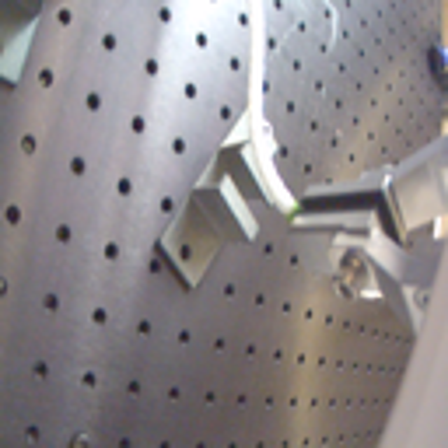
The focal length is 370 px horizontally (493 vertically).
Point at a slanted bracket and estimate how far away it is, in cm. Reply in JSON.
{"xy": [218, 211], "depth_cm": 18.8}
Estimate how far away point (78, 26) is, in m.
0.16
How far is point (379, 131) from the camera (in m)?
0.31
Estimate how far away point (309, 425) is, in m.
0.26
